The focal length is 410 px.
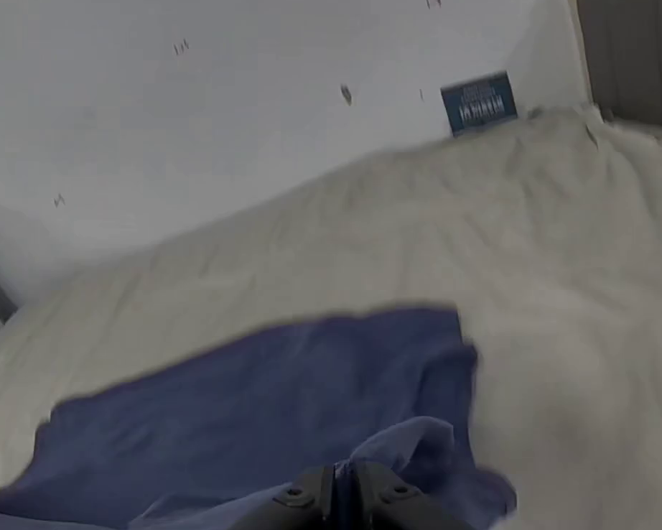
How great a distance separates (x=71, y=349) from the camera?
756 millimetres

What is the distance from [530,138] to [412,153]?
0.913ft

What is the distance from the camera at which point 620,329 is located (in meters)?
0.308

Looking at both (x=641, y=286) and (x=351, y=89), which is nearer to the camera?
(x=641, y=286)

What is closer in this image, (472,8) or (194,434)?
(194,434)

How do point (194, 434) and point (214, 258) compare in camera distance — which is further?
point (214, 258)

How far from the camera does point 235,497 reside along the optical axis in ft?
1.050

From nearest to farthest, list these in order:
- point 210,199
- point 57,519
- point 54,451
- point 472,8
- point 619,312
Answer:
point 619,312
point 57,519
point 54,451
point 472,8
point 210,199

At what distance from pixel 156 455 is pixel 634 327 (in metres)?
0.512

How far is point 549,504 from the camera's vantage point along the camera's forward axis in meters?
0.228

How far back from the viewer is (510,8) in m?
0.796

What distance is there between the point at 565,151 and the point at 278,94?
67.5 centimetres

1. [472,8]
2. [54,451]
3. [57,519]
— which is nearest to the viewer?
[57,519]

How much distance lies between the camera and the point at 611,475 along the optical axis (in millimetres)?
221

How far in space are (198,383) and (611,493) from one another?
17.76 inches

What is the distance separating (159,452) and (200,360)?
0.144 meters

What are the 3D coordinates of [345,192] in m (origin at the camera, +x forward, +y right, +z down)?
(0.858, 0.031, -0.155)

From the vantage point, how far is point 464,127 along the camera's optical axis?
965 millimetres

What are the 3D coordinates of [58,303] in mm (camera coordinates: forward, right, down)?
(1074, -837, 105)

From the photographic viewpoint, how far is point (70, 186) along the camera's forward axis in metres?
1.127

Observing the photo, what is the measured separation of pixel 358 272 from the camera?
0.563 meters

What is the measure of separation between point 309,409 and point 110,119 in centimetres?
103.5

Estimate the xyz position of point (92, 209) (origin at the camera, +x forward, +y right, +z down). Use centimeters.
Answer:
(116.6, -76.2, -18.6)
